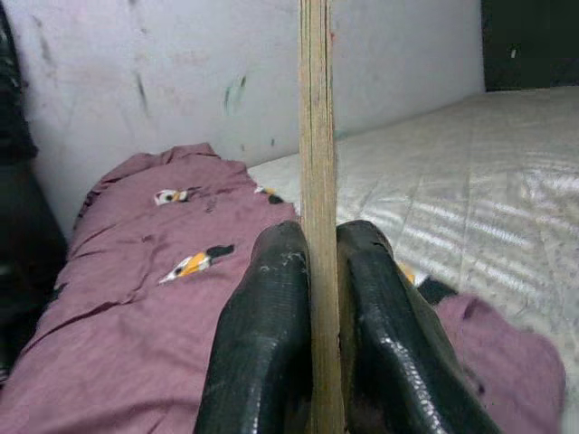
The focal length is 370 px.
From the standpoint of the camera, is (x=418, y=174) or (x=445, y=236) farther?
(x=418, y=174)

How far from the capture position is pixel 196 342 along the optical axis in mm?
412

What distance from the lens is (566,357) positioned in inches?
12.35

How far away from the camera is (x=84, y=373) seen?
1.336 ft

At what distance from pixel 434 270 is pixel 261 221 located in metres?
0.359

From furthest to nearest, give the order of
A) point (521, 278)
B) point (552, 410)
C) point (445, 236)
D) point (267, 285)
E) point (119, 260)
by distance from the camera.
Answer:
point (119, 260) → point (445, 236) → point (521, 278) → point (552, 410) → point (267, 285)

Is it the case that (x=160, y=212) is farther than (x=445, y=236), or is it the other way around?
(x=160, y=212)

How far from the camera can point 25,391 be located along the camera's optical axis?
0.412m

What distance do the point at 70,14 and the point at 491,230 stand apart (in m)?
1.283

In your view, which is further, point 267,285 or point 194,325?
point 194,325

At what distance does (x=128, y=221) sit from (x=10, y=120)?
36.1cm

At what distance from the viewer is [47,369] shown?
0.439m

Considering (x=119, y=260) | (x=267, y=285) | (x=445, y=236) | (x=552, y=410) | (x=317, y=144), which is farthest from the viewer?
(x=119, y=260)

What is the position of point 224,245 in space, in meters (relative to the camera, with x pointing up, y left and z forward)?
(-0.051, 0.121, 0.659)

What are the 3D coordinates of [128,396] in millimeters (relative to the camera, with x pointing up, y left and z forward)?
(-172, 157, 350)

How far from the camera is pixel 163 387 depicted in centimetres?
35.2

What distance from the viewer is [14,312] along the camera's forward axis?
864 mm

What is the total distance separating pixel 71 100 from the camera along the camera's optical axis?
1151 millimetres

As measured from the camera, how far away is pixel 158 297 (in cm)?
53.6

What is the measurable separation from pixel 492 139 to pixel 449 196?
1.361 ft

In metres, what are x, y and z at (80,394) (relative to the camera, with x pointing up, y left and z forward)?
(-0.182, 0.216, 0.373)

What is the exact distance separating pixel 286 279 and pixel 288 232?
0.018 meters

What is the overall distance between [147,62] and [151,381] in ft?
3.701
